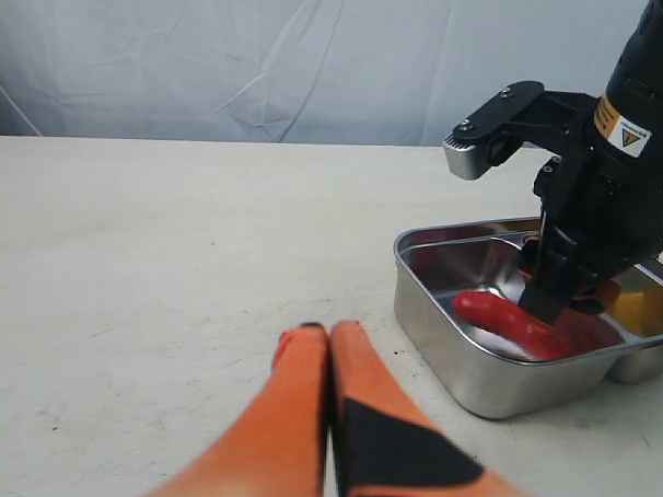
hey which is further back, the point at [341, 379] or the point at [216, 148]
I'd go with the point at [216, 148].

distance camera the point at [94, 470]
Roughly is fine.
I'd estimate 29 cm.

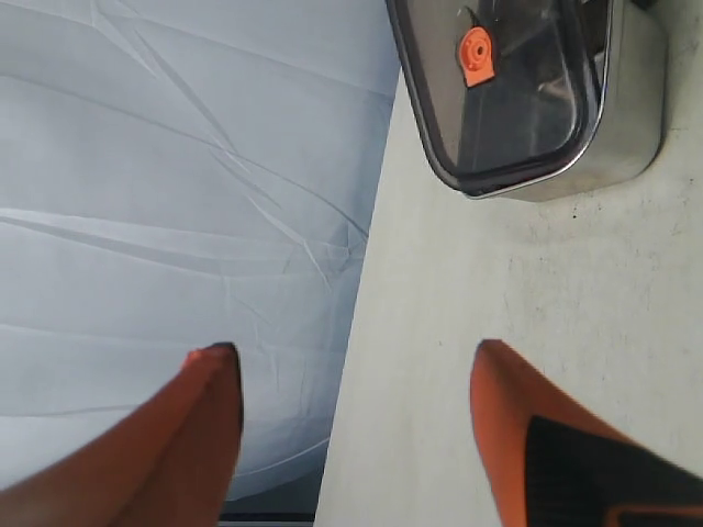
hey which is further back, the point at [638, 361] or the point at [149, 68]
I'd go with the point at [149, 68].

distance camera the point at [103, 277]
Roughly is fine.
I'd estimate 69 cm.

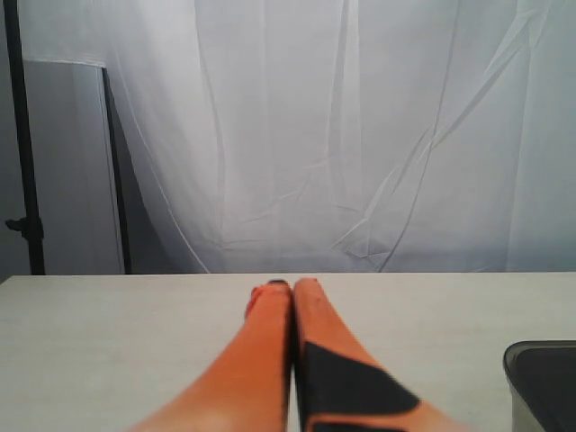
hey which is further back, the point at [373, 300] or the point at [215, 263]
I'd go with the point at [215, 263].

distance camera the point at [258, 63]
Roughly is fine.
I'd estimate 69 cm.

